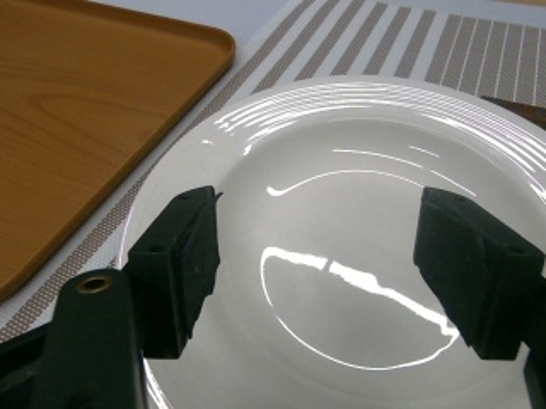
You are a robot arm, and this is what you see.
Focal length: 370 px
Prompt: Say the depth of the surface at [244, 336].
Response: 14.9 centimetres

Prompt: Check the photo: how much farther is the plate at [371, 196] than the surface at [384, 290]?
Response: 3.0 centimetres

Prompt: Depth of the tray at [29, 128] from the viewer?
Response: 25.1 centimetres

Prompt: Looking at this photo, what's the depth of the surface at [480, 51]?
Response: 28.8 centimetres

